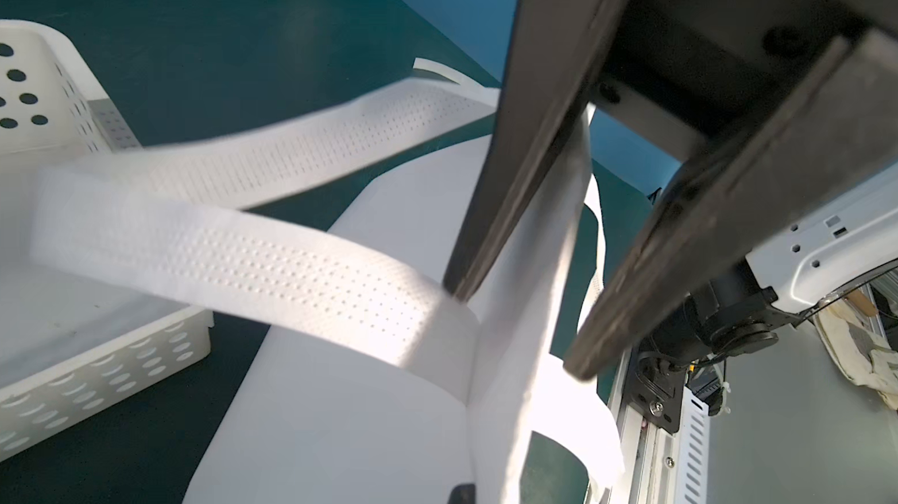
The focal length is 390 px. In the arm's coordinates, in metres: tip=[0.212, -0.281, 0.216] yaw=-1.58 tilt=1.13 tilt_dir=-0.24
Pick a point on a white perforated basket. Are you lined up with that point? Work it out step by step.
White perforated basket: at (58, 343)
Going straight down, the gripper lands at: (492, 482)
Gap right in the image ≈ -0.186 m
Gap up in the image ≈ 0.082 m
Image right, in the arm's axes = (cos(yaw), sin(yaw)) = (cos(-1.58), sin(-1.58)) = (-0.009, -1.000)
Image up, in the arm's axes = (-sin(yaw), cos(yaw)) = (1.000, -0.009)
Move = gap right × image right + gap up × image up = -0.186 × (-0.009, -1.000) + 0.082 × (1.000, -0.009) = (0.084, 0.185) m
Target = tip + move = (0.212, -0.281) + (0.084, 0.185) = (0.296, -0.096) m
Length of the move = √(0.084² + 0.185²) = 0.203 m
Lined up (within 0.02 m)? 0.203 ≥ 0.02, so no
